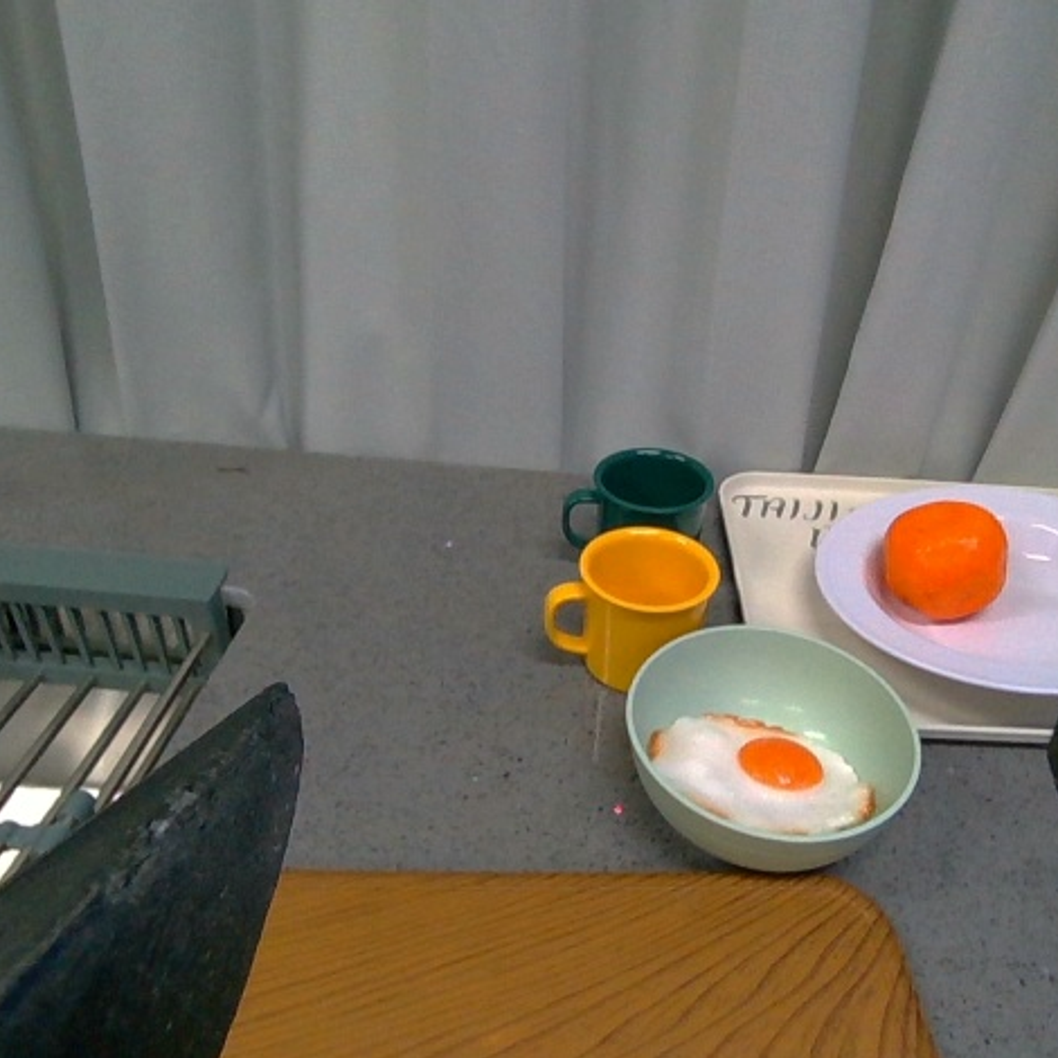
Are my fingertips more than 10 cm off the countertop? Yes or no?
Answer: Yes
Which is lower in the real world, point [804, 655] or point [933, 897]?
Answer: Point [933, 897]
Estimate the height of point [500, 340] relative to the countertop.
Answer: Roughly 11.2 cm
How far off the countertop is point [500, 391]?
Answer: Roughly 7.2 cm
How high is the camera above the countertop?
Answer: Roughly 33.6 cm
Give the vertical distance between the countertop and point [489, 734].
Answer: Roughly 0.0 cm
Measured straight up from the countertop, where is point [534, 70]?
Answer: Roughly 29.0 cm
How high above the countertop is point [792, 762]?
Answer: Roughly 2.5 cm
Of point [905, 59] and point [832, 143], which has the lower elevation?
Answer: Point [832, 143]
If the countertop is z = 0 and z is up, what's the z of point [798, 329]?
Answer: Roughly 13.8 cm
